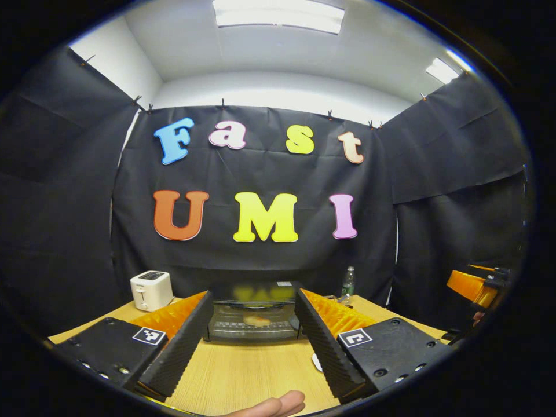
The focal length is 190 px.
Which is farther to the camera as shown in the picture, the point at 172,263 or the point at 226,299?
the point at 172,263

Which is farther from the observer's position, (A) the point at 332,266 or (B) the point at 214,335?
(A) the point at 332,266

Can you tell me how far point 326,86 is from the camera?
1353 millimetres

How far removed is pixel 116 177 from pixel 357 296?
1440 millimetres

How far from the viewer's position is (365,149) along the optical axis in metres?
1.175

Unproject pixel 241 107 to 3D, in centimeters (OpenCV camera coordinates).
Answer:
(-22.2, -75.8, 103.4)

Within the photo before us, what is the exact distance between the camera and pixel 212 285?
0.785 m

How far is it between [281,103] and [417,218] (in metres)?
1.281

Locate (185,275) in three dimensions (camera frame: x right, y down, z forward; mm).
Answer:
(-443, 375, 765)

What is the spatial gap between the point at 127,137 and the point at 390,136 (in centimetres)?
185.0

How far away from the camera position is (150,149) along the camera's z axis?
843mm

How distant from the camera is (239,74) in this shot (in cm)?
119.8

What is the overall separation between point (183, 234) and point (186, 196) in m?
0.223

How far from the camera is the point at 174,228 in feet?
2.628

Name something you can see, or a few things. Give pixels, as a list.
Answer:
- oven (252, 313)

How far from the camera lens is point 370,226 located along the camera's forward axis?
102.6 cm

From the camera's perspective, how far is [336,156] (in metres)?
1.087

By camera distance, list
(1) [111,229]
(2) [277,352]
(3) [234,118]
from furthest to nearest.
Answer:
(3) [234,118] > (1) [111,229] > (2) [277,352]
